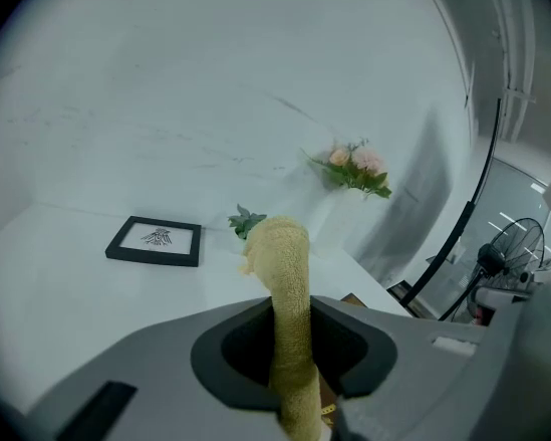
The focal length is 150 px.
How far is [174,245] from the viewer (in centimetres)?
24.4

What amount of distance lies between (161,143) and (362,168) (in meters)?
0.390

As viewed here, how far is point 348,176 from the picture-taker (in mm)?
313

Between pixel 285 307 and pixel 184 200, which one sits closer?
pixel 285 307

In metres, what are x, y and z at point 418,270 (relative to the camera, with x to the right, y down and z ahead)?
(2.010, 0.738, 1.560)

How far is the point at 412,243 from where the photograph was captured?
1.072 m

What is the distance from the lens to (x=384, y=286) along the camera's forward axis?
136.8cm

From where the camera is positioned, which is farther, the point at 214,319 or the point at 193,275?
the point at 193,275

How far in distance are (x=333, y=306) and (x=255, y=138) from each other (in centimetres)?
30.2

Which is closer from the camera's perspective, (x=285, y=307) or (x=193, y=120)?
(x=285, y=307)

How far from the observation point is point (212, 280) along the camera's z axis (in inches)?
8.97

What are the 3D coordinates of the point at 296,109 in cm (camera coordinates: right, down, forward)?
(4.0, -23.2, 27.2)

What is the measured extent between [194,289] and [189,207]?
0.171 metres

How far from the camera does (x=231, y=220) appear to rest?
0.925ft

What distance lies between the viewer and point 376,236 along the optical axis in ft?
2.198

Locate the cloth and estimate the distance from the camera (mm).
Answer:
(278, 262), 96 mm

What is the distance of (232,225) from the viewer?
0.904ft

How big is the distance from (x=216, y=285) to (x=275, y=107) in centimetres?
33.8
